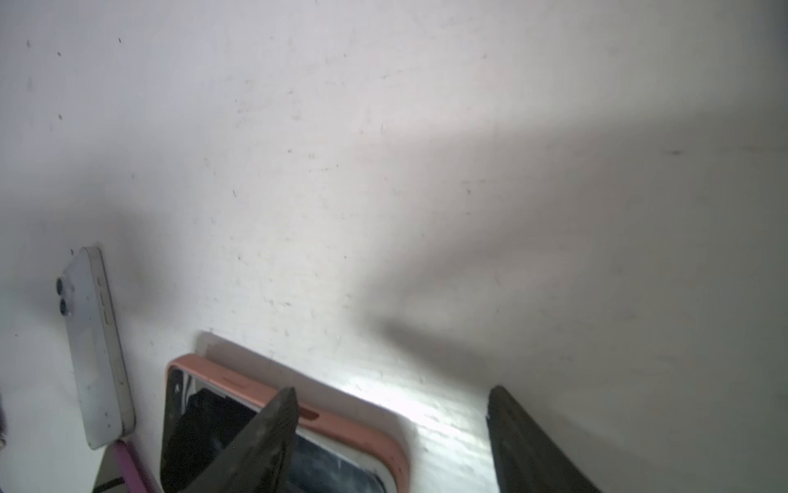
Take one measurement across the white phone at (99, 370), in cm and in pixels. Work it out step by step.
Actual size ≈ 14.4 cm
Endpoints: (76, 253), (113, 440)
Size in the image = sqrt((113 - 76)^2 + (440 - 253)^2) = 191 px
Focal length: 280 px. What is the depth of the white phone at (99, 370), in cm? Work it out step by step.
Distance = focal length * actual size / size in the image = 280 * 14.4 / 191 = 21.1 cm
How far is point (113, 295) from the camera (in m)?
0.219
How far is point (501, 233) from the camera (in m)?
0.095
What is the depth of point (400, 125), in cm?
10.9
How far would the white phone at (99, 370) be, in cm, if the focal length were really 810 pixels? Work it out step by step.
Distance = focal length * actual size / size in the image = 810 * 14.4 / 191 = 61.1 cm
